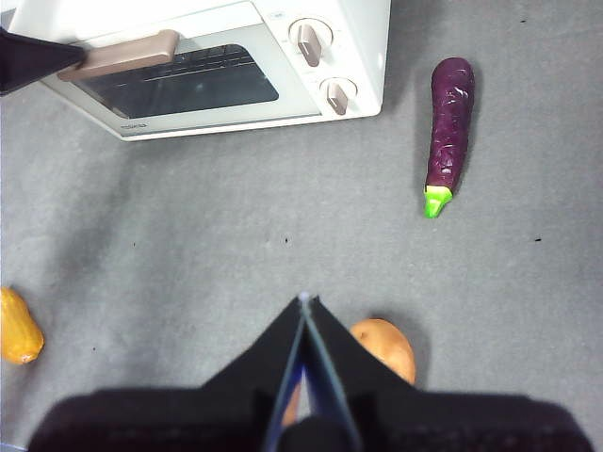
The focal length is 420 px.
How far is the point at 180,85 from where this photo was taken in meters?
0.46

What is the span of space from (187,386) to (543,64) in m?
0.51

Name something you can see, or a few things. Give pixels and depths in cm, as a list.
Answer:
- orange-yellow vegetable (17, 328): 53.6 cm
- potato (386, 347): 35.3 cm

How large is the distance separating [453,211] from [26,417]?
0.56 metres

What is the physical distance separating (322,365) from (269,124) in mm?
435

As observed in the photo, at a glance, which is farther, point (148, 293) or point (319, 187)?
point (148, 293)

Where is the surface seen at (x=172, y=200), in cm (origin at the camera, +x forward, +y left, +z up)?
(55.8, 17.9, 3.2)

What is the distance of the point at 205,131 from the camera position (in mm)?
538

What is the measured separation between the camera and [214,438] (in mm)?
53

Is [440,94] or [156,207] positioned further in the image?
[156,207]

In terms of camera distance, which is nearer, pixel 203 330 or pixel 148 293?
pixel 203 330

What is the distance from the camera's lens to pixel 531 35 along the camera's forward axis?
45.4 cm

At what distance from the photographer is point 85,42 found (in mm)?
393

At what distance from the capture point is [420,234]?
426 millimetres

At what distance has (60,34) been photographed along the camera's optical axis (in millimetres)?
400

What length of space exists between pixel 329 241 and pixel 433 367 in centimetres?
16.2

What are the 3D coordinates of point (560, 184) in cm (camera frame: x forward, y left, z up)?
(39.5, -23.2, 3.8)

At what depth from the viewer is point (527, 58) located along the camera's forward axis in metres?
0.45
